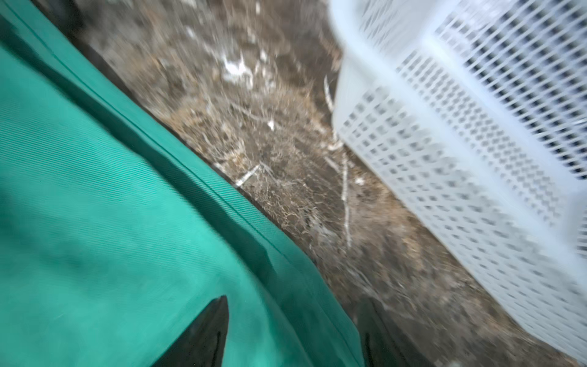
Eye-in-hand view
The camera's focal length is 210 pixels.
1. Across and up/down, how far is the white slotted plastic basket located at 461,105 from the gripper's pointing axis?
Move the gripper 20.6 cm right and 6.0 cm up.
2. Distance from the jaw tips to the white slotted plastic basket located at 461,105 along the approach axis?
Roughly 20.4 cm ahead of the tips.
